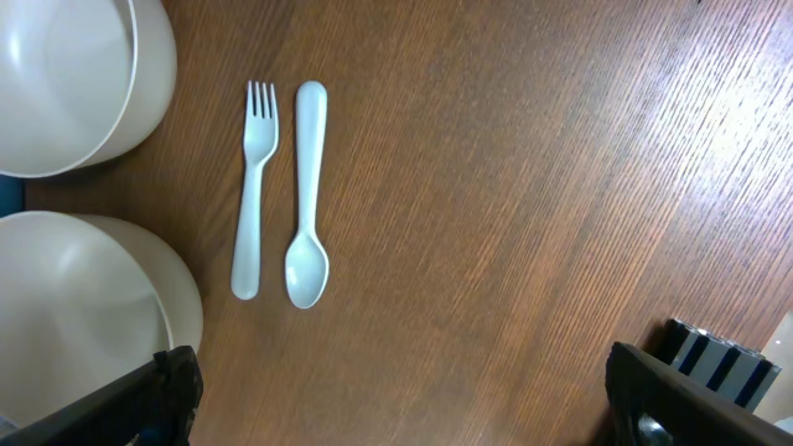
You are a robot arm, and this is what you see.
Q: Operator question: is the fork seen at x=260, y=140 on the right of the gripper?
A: no
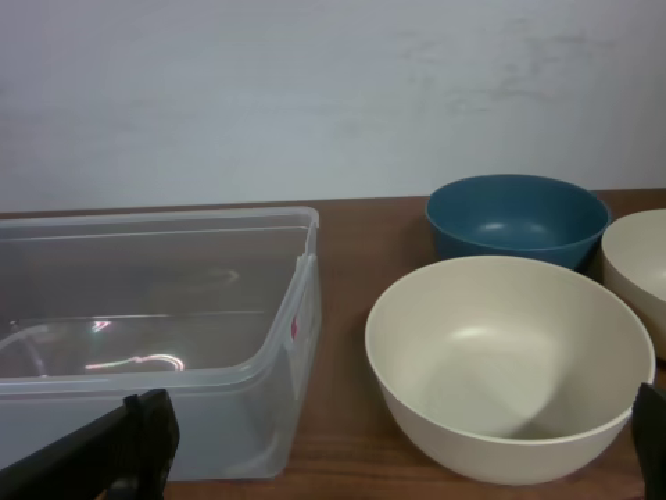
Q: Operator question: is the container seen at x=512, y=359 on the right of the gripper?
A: yes
